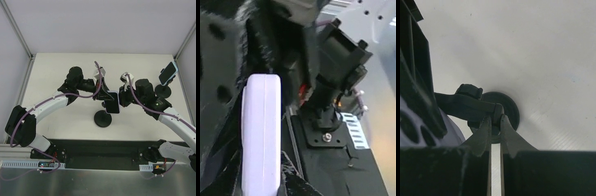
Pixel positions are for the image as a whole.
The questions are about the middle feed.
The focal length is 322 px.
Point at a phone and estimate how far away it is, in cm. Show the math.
Location: (261, 157)
Opposite edges: (241, 180), (280, 181)
Span in pixels = √((280 − 241)² + (181 − 180)²) = 39 px
Actual span ≈ 1.2 cm
Depth = focal length × actual span ÷ span in pixels = 322 × 1.2 ÷ 39 = 9.9 cm
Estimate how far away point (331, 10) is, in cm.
73.4
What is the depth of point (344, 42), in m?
0.429
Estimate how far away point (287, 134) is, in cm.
50.4
